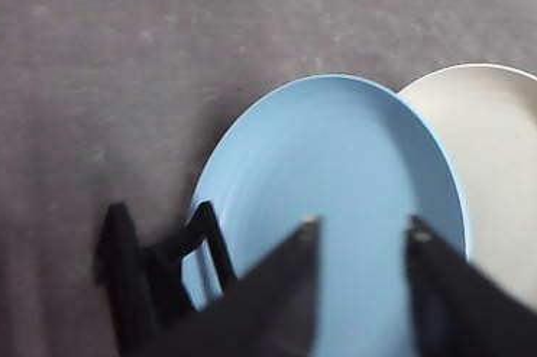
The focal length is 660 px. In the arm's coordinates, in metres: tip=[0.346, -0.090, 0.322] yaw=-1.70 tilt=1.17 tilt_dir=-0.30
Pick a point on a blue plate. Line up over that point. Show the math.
Blue plate: at (323, 205)
Where the gripper would land: below the image
Error right in the image ~ 0.057 m
Error up in the image ~ 0.168 m
Image right, in the arm's axes = (cos(yaw), sin(yaw)) = (cos(-1.70), sin(-1.70)) = (-0.129, -0.992)
Image up, in the arm's axes = (-sin(yaw), cos(yaw)) = (0.992, -0.129)
Move = error right * image right + error up * image up = 0.057 * (-0.129, -0.992) + 0.168 * (0.992, -0.129) = (0.159, -0.078) m
New position = tip + move = (0.346, -0.090) + (0.159, -0.078) = (0.505, -0.168) m
Length of the move = sqrt(0.159**2 + (-0.078)**2) = 0.177 m
Lined up before the move (within 0.02 m)? 0.177 >= 0.02, so no
